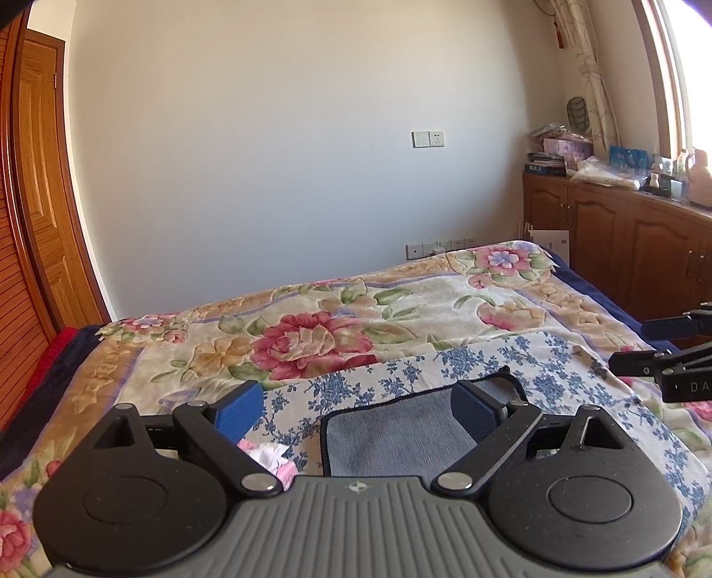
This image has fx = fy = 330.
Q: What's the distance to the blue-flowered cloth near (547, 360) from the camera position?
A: Roughly 50.4 centimeters from the viewpoint.
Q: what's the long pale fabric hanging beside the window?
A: a curtain
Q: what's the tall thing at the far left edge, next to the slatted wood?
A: It's a wooden door.
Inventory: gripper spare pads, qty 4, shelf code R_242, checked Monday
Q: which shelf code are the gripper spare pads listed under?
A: R_242
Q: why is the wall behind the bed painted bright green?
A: It isn't green, the wall is plain white.
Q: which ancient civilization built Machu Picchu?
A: the Inca
